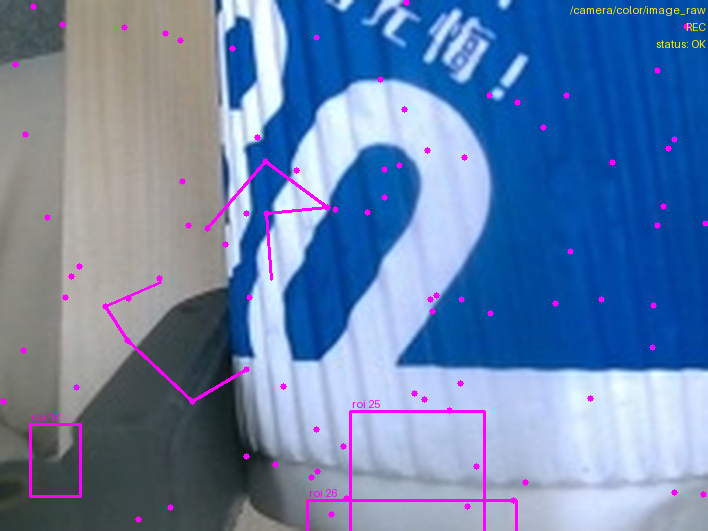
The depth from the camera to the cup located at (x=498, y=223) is 6.7 cm.
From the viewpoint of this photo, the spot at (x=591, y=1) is 6.2 cm away.
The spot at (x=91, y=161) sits 26.2 cm from the camera.
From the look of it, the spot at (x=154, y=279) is 24.2 cm from the camera.
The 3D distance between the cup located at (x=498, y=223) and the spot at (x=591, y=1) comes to 2.0 cm.
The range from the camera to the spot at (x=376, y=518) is 7.0 cm.
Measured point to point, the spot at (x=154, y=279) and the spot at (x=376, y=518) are 18.5 cm apart.
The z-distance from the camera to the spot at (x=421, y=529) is 6.9 cm.
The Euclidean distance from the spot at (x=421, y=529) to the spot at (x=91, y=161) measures 22.3 cm.
